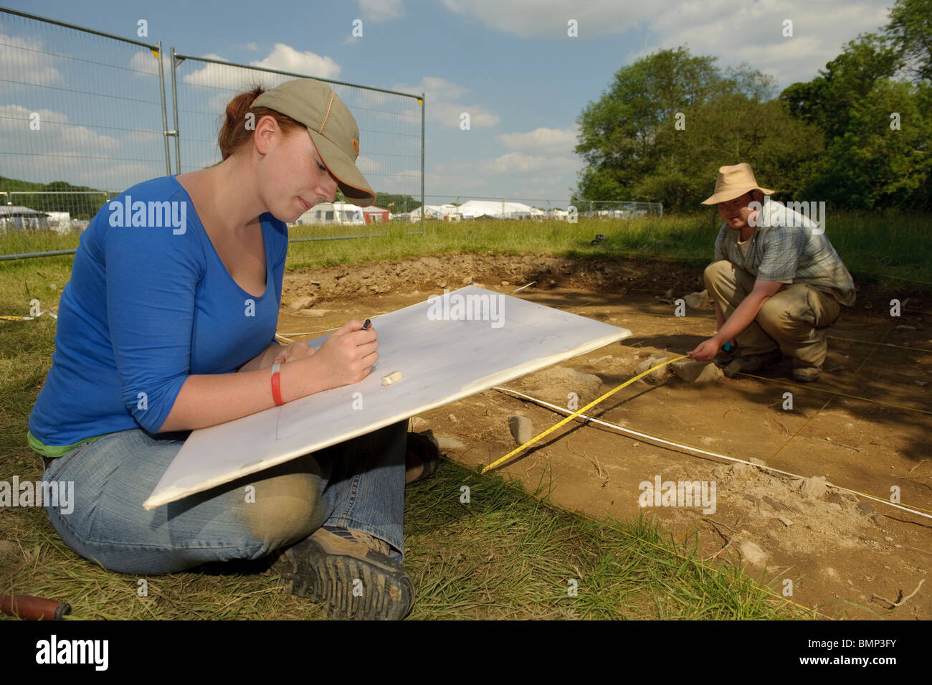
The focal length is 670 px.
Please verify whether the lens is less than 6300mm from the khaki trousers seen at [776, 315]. Yes
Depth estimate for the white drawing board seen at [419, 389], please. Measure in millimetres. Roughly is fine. 1027mm
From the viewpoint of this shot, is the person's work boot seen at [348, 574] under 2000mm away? Yes
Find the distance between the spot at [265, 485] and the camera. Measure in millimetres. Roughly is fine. 1049mm
